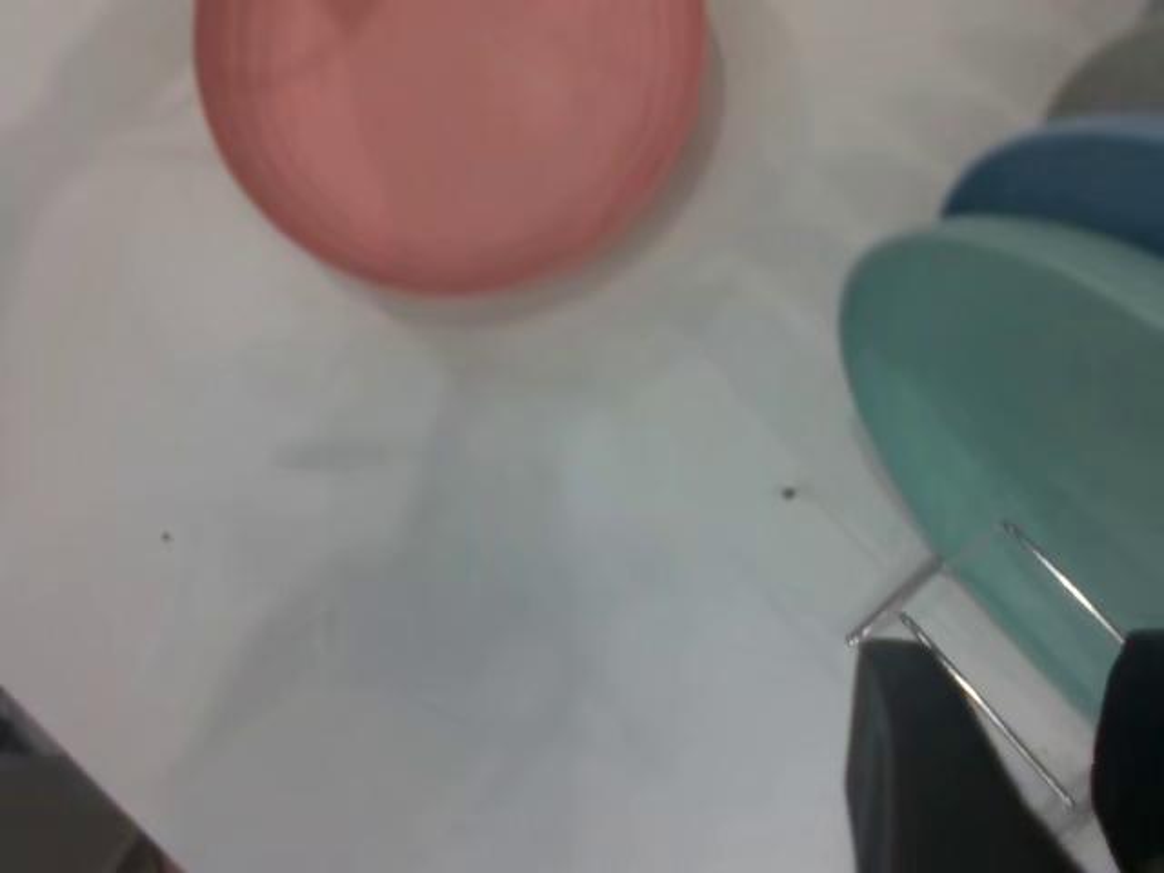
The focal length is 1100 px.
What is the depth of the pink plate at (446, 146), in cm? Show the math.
True size ≈ 20.1 cm
Edges: (219, 147), (681, 147)
Size in the image = 681 − 219 = 462 px
Distance = focal length × true size / size in the image = 1100 × 20.1 / 462 = 47.9 cm
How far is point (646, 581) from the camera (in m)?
0.409
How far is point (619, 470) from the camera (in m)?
0.426
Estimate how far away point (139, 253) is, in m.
0.515
